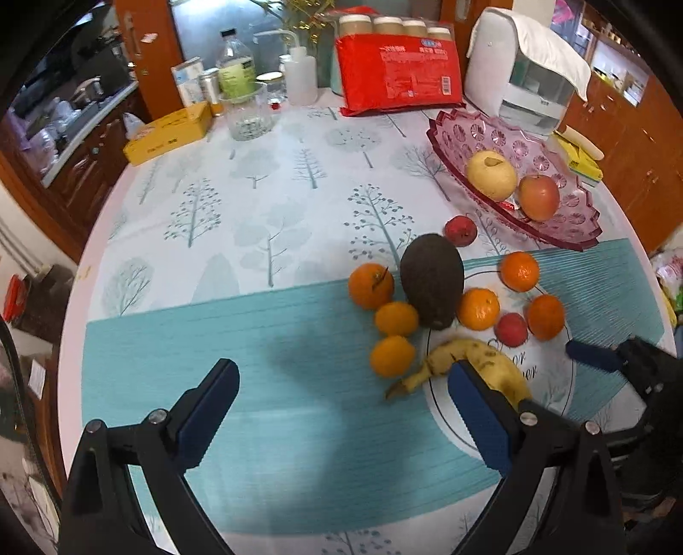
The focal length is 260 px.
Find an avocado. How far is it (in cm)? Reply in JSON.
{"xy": [432, 272], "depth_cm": 19.9}
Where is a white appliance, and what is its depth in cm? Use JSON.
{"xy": [494, 89], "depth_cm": 36.1}
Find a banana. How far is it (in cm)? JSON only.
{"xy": [491, 365], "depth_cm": 18.3}
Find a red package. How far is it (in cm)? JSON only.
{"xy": [387, 72], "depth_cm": 33.2}
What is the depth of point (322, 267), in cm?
25.8
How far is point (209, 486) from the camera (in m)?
0.161
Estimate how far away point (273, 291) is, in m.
0.246
